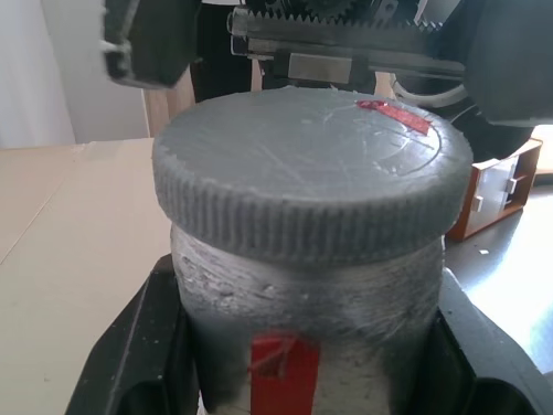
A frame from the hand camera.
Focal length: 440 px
If I'm looking through this camera, how far away is the jar at pixel (308,346) in cm?
=> 6.0 cm.
How much farther off is point (458,63) than point (395,229) in cm?
=> 5.6 cm.
Am I right that point (42,221) is closer to the camera than point (177,267), or not?
=> No.
Camera distance of point (370,85) in cm?
=> 11.8 cm.
Point (401,395) is how far from the camera in cm?
=> 7.1 cm.
What's the distance from my viewpoint to point (56,341) in cm?
=> 29.8 cm.
